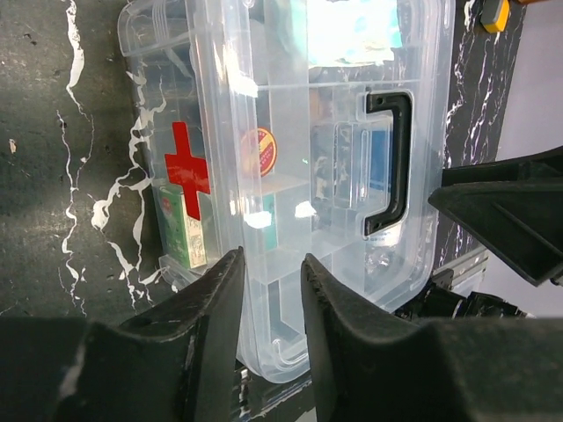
[request] From the camera's perspective, if the gripper moves sideways to knock the handle aside, is the gripper side closest to the handle its right or left?
[reply] right
[request] After mirroring the image left-to-right, on which side of the gripper, left or right, would the red cross sit?
[reply] right
[request] If you numbered the handle and the red cross from left to right, which would get number 1: the red cross or the handle?
[reply] the red cross
